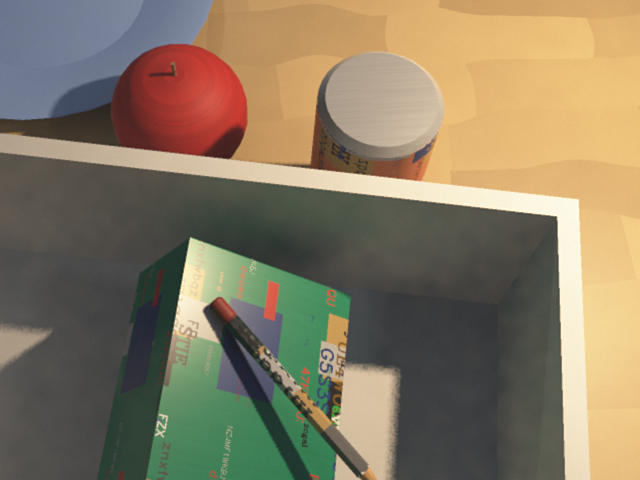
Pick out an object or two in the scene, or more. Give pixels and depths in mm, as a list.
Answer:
- can (377, 117): 429 mm

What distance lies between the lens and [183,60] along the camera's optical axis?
495 mm

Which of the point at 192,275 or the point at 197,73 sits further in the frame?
the point at 197,73

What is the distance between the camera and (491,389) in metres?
0.495

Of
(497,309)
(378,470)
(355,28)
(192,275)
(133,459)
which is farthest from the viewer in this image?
(355,28)

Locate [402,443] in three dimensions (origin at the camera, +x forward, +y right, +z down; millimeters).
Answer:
(478, 46, 114)

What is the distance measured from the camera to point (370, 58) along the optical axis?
1.460 ft

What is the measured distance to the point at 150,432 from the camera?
37.5 centimetres

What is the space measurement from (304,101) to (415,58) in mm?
88

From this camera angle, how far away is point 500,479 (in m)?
0.464

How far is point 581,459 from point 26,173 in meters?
0.295

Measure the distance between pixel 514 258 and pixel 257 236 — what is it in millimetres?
140

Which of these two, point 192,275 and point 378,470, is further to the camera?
point 378,470

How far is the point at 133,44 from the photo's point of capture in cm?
57.9

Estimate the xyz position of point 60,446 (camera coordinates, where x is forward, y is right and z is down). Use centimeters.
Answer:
(46.6, -14.2, 11.3)

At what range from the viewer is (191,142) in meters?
0.490

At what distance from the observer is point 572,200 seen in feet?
1.369

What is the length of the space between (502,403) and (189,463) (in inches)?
7.52
